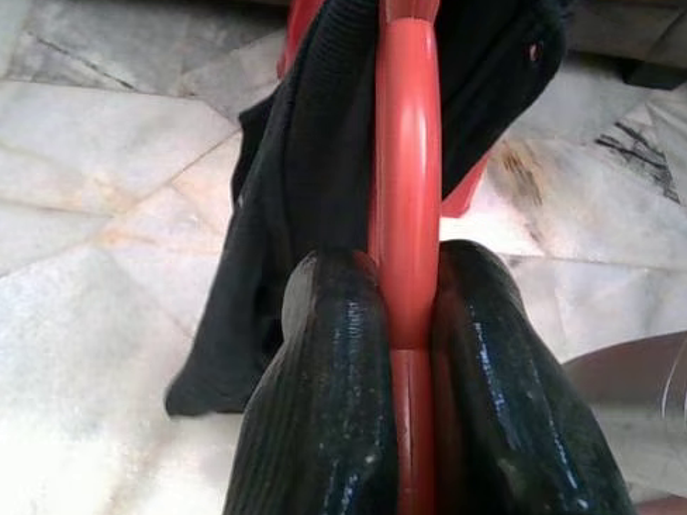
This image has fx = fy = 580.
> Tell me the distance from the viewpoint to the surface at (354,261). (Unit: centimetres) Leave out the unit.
8.8
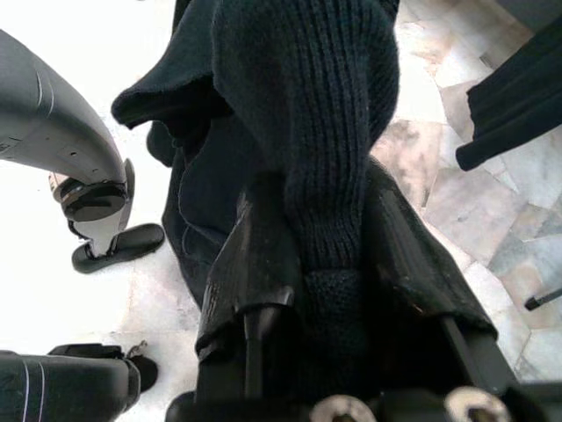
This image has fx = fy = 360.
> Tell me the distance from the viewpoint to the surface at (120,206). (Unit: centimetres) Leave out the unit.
45.9
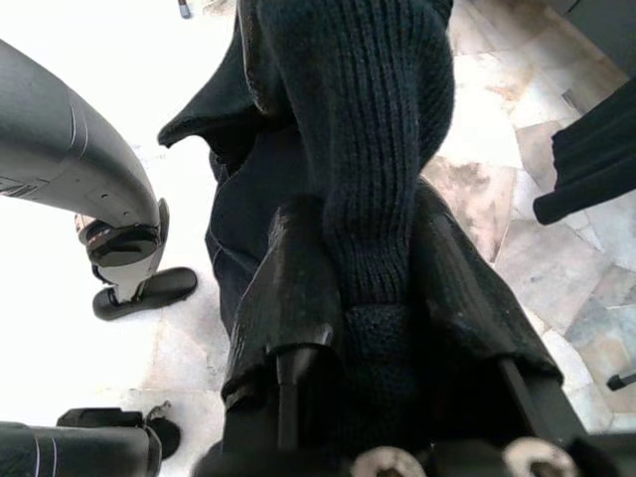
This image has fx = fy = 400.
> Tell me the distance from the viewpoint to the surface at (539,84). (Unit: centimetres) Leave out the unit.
116.9
